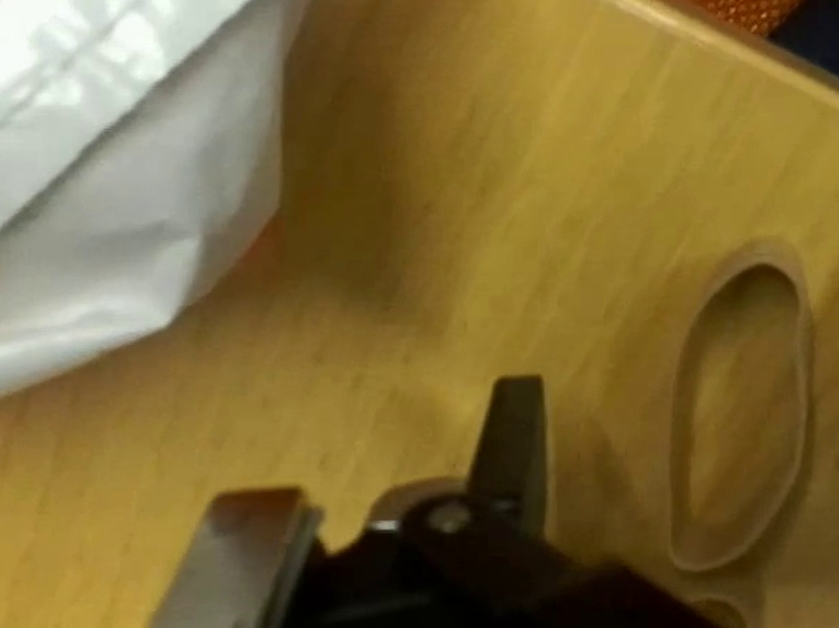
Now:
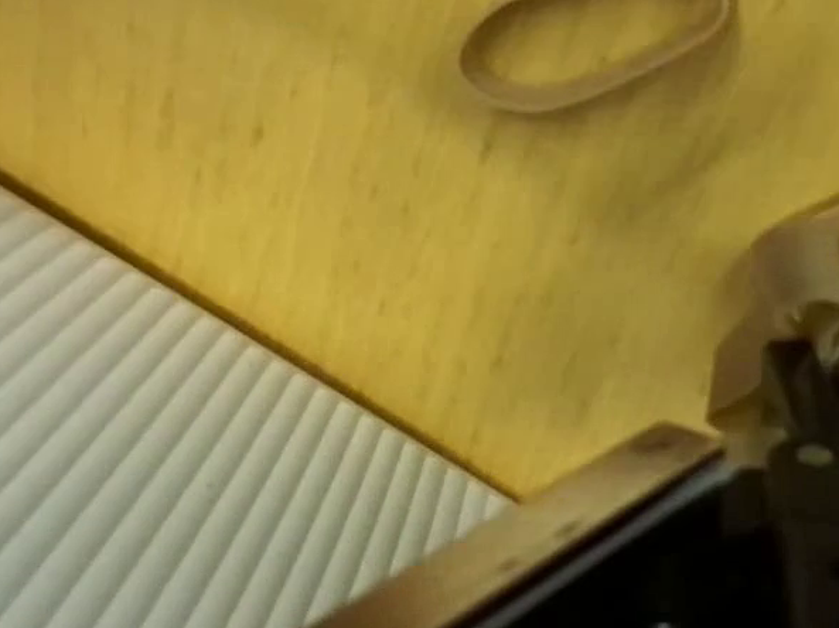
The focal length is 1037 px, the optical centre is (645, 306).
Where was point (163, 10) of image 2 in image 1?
[164, 534]
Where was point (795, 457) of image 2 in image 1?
on the gripper
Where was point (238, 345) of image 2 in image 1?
out of view
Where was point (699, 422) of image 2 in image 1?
out of view
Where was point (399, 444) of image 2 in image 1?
out of view
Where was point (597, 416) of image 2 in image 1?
out of view
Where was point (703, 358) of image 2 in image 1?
out of view
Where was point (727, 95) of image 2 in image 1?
out of view
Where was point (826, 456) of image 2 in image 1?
on the gripper
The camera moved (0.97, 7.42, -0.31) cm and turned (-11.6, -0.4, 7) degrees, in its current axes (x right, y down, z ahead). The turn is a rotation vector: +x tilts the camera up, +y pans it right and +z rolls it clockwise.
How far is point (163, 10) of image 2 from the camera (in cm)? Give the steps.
Same point in image 1: (164, 534)
Lens distortion: small
Without the rotation = (164, 534) rotated by (11.6, 0.4, -7) degrees = (204, 375)
Parallax in y = 375 − 10 = 365 px
Pixels from centre = 375 − 306 = 69 px
Depth = (focal length × move down − pixels from centre × move ahead) ÷ parallax = (1037 × 7.42 − 69 × (-0.31)) ÷ 365 = (7694.54 − (-21.39)) ÷ 365 = 7715.93 ÷ 365 = 21.1 cm
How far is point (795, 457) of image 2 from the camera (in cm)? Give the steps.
Same point in image 1: it moves with the camera, so can't triangulate
Depth ≈ 12.4 cm
